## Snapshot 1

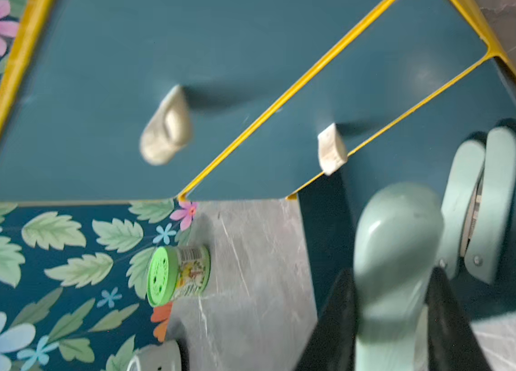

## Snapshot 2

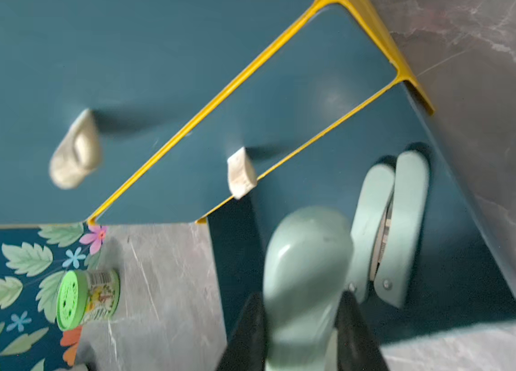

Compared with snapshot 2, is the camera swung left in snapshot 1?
Yes.
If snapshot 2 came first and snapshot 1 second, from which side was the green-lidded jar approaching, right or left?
Left.
